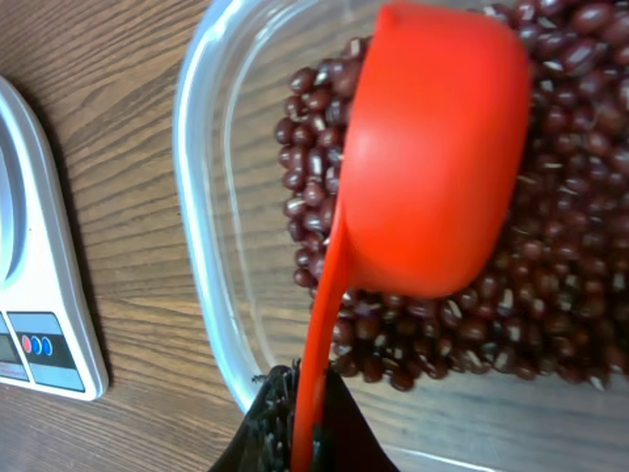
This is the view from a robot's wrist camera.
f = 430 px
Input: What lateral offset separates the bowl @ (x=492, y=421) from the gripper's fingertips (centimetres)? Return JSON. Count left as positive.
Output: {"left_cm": -6.1}
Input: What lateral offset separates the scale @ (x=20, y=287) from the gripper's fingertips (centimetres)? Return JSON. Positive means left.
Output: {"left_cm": 18.7}
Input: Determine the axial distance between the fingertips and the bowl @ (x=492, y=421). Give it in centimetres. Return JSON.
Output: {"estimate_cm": 3.5}
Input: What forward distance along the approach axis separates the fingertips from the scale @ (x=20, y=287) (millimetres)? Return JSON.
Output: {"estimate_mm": 155}
